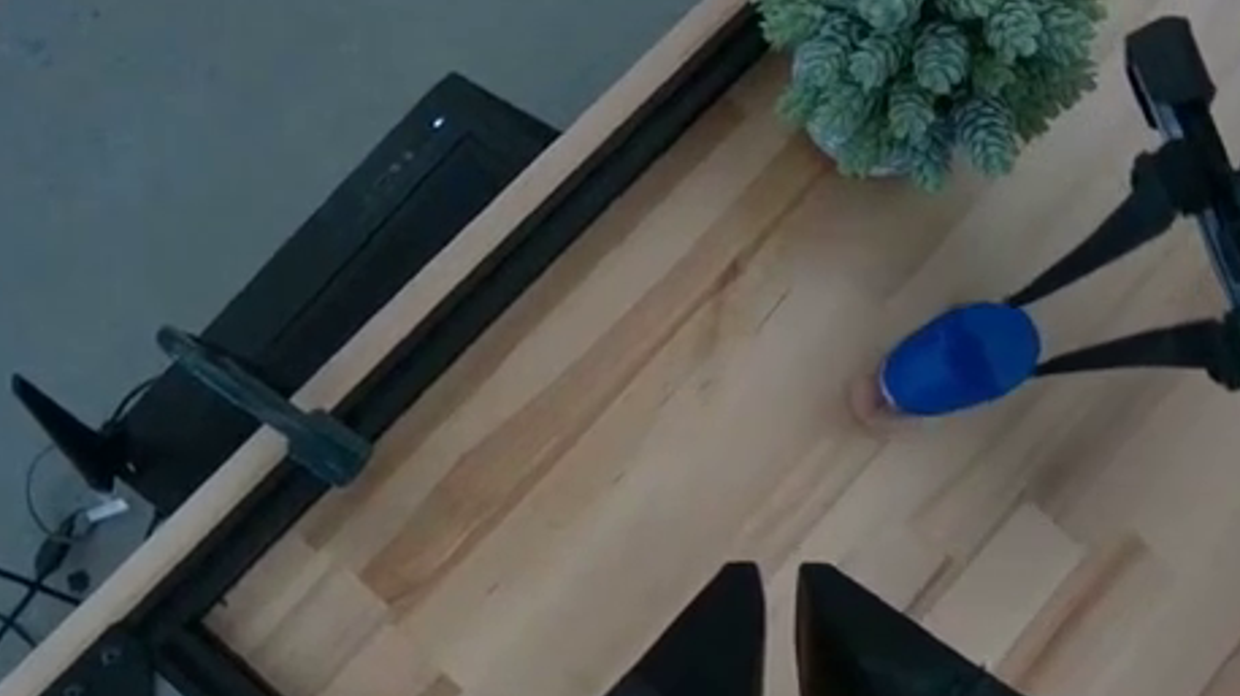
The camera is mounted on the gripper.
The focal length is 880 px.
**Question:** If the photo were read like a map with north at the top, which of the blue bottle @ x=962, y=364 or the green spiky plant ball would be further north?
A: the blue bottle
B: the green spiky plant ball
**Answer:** B

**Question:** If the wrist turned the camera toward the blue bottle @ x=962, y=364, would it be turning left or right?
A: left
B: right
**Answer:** B

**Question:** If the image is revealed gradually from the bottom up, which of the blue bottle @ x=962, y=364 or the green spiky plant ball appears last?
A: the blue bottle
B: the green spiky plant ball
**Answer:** B

